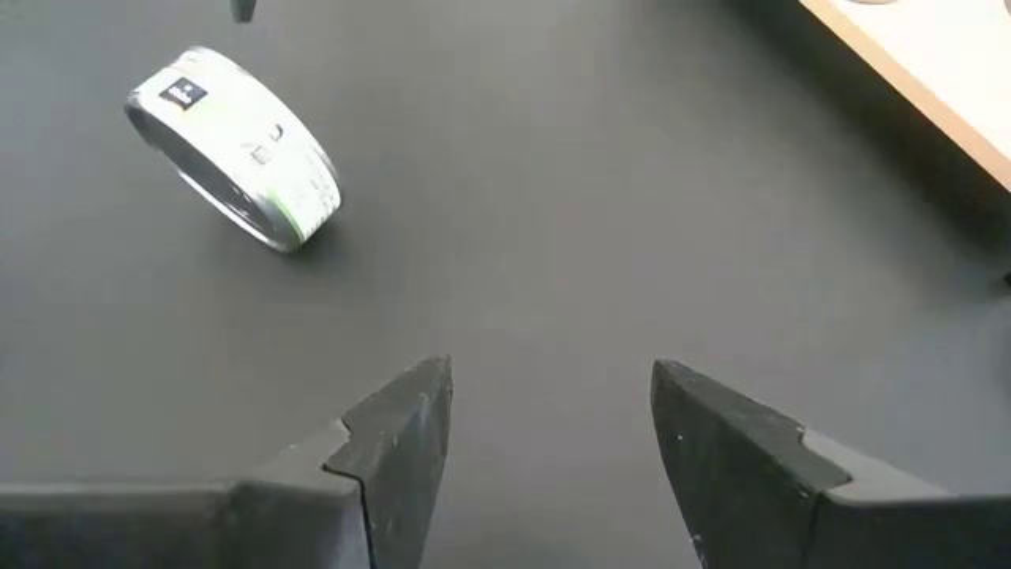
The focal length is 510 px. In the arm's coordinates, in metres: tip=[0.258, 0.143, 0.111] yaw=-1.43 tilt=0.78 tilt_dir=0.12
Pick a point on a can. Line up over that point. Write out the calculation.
Can: pixel (237, 152)
Going straight down, the gripper lands at: (525, 445)
Error right in the picture ≈ -0.106 m
Error up in the picture ≈ 0.088 m
Picture right, in the arm's axes = (cos(yaw), sin(yaw)) = (cos(-1.43), sin(-1.43)) = (0.140, -0.990)
Picture up, in the arm's axes = (-sin(yaw), cos(yaw)) = (0.990, 0.140)
Move = error right × picture right + error up × picture up = -0.106 × (0.140, -0.990) + 0.088 × (0.990, 0.140) = (0.072, 0.117) m
Goal = tip + move = (0.258, 0.143) + (0.072, 0.117) = (0.330, 0.260) m
Distance to move = √(0.072² + 0.117²) = 0.137 m
Lined up before moving (within 0.02 m)? 0.137 ≥ 0.02, so no
